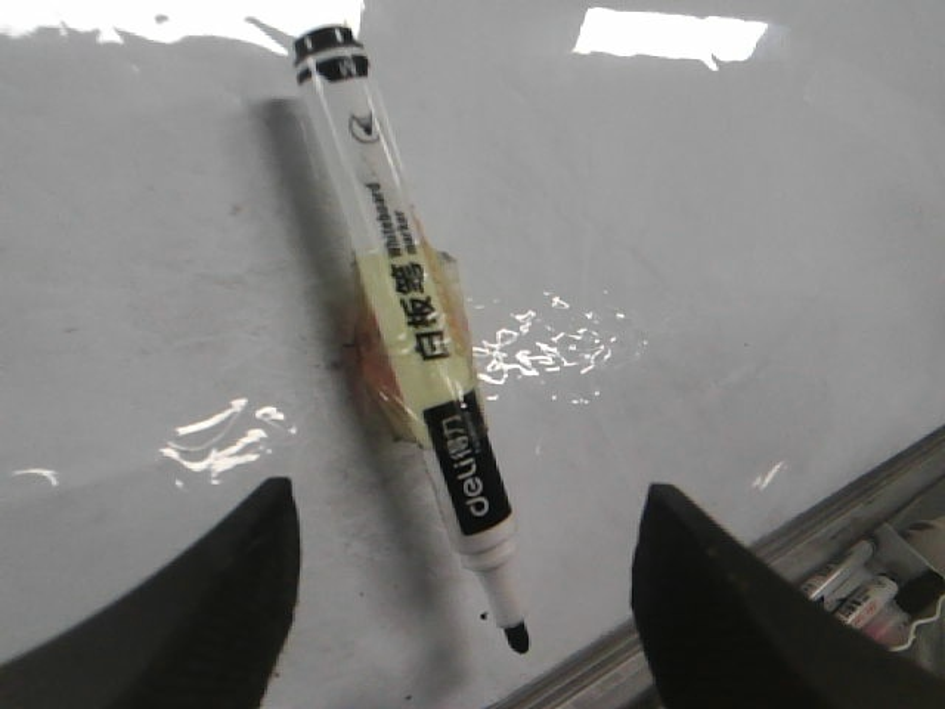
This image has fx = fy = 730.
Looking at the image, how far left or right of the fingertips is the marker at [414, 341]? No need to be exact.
For the marker at [414, 341]: 0.01 m to the left.

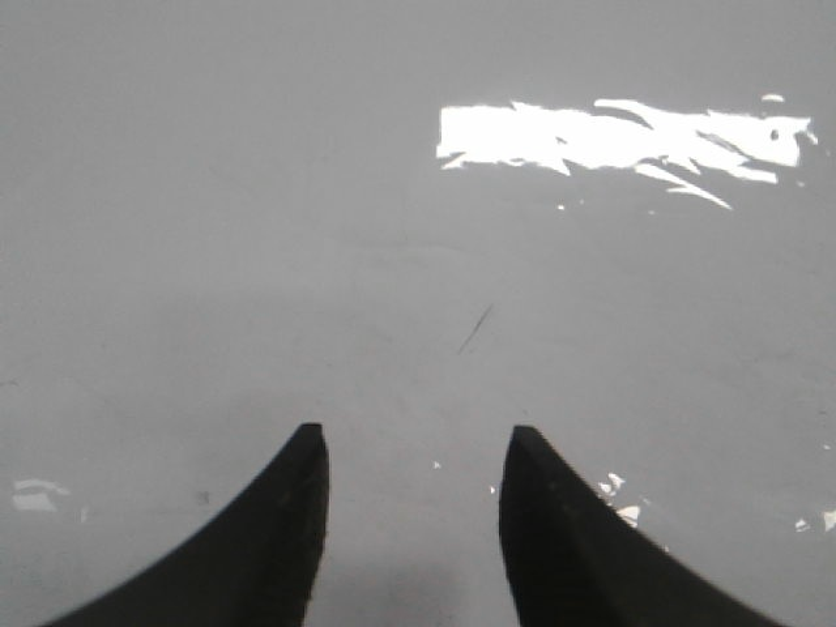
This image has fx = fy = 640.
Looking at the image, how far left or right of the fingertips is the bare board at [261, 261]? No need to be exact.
For the bare board at [261, 261]: 0.04 m to the left.

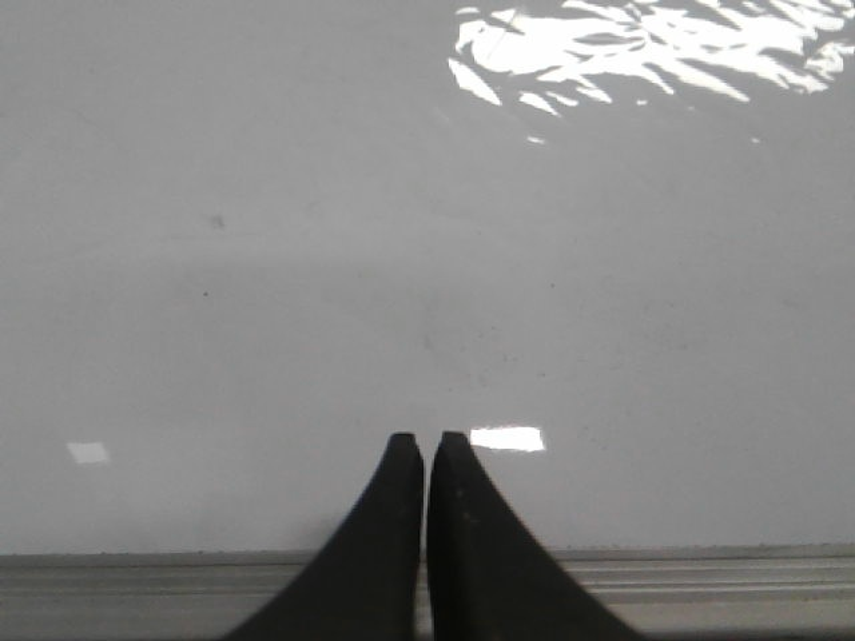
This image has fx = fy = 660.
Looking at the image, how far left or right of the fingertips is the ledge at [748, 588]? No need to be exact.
For the ledge at [748, 588]: 0.07 m to the right.

